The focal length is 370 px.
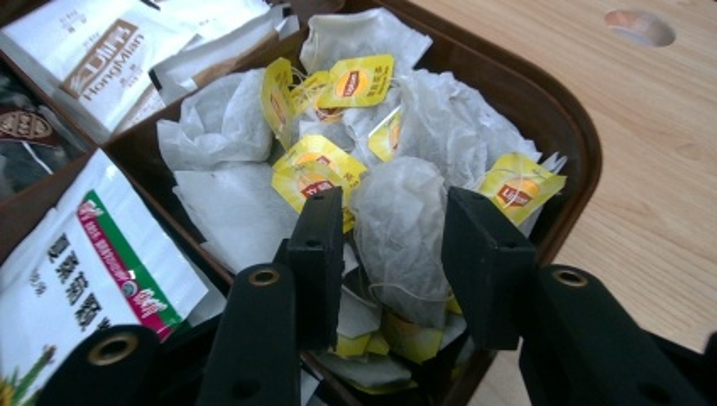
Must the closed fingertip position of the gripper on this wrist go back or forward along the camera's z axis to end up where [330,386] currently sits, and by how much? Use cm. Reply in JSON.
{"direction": "back", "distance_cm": 2.6}

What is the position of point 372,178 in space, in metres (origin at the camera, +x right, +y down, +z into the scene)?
(0.005, -0.008, 0.115)

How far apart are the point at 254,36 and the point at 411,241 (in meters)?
0.112

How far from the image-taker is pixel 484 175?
0.128 meters

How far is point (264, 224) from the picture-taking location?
0.109 meters

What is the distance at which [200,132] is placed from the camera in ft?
0.408

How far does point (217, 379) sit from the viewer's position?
0.155 ft

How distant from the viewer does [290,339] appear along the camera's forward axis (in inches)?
2.11

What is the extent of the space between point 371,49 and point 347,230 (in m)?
0.092

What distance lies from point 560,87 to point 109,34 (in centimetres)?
19.9

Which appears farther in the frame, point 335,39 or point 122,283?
point 335,39

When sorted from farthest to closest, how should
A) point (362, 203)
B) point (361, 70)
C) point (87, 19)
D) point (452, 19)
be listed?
point (452, 19) → point (87, 19) → point (361, 70) → point (362, 203)

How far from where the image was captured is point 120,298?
8.7 cm

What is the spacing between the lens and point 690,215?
0.181m

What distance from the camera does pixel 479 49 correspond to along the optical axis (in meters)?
0.143

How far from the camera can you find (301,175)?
13.0 cm

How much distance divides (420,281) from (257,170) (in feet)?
0.218

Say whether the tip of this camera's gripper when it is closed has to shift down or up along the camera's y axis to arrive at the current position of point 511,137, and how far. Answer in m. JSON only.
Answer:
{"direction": "up", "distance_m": 0.030}

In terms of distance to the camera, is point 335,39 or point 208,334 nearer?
point 208,334

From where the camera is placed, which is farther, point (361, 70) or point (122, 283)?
point (361, 70)

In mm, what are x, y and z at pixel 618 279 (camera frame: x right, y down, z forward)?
(114, 34, 160)

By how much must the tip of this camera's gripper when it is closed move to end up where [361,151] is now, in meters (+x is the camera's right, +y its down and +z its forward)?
(-0.008, -0.027, 0.031)

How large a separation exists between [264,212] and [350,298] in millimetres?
37

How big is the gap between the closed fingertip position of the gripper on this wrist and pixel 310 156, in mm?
45

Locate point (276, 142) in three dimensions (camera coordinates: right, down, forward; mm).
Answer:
(-31, -23, 140)

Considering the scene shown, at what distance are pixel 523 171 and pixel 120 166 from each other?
132 mm

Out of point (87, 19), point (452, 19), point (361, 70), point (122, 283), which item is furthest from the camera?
point (452, 19)
